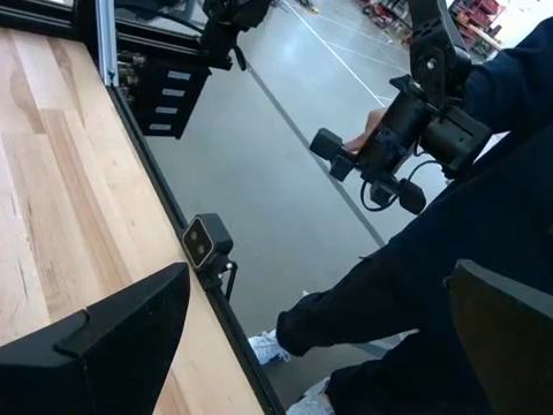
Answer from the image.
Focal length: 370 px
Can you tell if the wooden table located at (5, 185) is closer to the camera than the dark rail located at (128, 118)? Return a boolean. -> true
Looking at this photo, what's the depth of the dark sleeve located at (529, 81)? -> around 46.7 cm
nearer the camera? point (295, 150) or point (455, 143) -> point (455, 143)
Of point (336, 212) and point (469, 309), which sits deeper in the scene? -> point (336, 212)
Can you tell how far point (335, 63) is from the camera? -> around 399.7 cm
